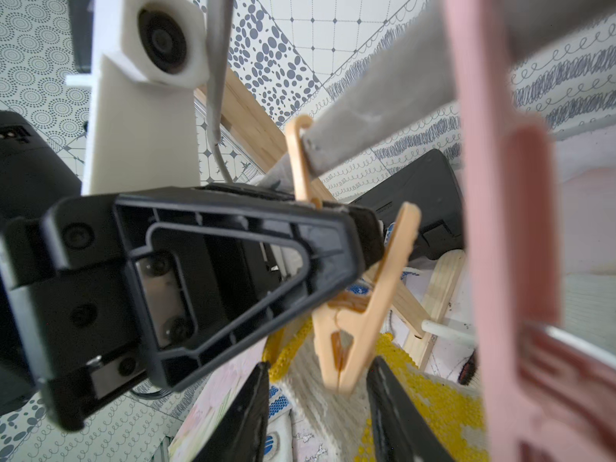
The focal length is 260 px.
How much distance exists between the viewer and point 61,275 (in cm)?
8.4

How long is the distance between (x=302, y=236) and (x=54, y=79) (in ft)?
2.89

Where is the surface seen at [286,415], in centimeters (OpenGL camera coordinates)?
(-3.2, -26.2, -40.1)

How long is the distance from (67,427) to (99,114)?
0.324 ft

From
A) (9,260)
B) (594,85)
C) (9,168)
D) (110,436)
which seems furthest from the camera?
(110,436)

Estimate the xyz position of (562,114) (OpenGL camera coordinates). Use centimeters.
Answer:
(36.9, 15.6, -35.7)

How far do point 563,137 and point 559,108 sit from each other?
0.04 metres

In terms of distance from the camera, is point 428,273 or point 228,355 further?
point 428,273

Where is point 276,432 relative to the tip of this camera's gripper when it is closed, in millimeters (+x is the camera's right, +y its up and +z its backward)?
(-50, -228, -291)

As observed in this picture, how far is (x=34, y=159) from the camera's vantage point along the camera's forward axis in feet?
0.45

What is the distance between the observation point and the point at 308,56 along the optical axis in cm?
49.9

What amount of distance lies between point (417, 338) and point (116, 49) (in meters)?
0.36

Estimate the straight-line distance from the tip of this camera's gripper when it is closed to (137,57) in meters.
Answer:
0.13

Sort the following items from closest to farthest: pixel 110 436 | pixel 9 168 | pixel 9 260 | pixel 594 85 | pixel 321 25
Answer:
pixel 9 260 → pixel 9 168 → pixel 594 85 → pixel 321 25 → pixel 110 436

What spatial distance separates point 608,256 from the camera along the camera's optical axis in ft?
0.78

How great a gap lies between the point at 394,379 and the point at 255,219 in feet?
0.21

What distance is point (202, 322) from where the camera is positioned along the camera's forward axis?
0.10m

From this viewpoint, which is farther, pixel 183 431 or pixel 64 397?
pixel 183 431

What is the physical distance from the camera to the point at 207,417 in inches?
23.40

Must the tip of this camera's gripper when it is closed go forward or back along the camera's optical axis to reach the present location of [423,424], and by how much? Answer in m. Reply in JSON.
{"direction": "back", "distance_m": 0.031}

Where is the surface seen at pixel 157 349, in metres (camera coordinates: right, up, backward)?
(-0.052, -0.038, -0.092)

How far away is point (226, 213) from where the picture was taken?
3.18 inches

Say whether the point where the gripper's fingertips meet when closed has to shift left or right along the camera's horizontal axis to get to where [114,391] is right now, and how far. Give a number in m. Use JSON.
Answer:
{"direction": "left", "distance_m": 0.071}

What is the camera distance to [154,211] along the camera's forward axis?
0.09 m

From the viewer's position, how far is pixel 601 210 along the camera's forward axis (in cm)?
26.3

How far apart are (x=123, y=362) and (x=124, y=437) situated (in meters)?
0.78

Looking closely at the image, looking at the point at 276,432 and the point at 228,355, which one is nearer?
the point at 228,355
